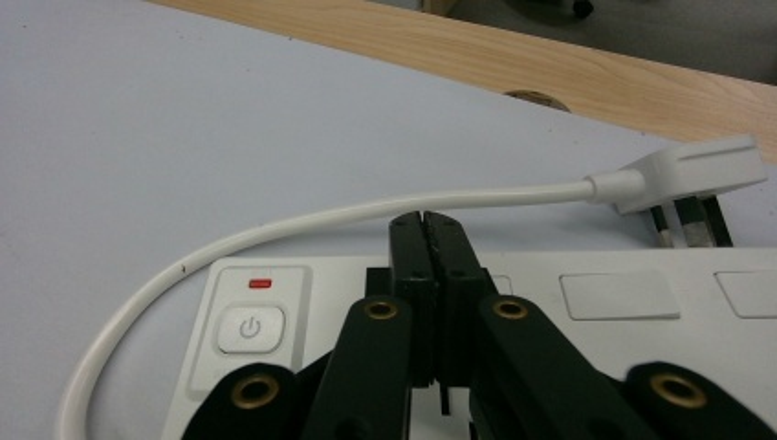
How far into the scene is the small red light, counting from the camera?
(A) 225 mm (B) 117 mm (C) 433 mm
B
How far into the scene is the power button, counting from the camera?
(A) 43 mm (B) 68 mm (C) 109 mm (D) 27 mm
C
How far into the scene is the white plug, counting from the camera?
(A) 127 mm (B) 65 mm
A
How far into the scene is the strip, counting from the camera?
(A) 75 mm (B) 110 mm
B
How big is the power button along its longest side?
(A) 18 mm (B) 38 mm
A
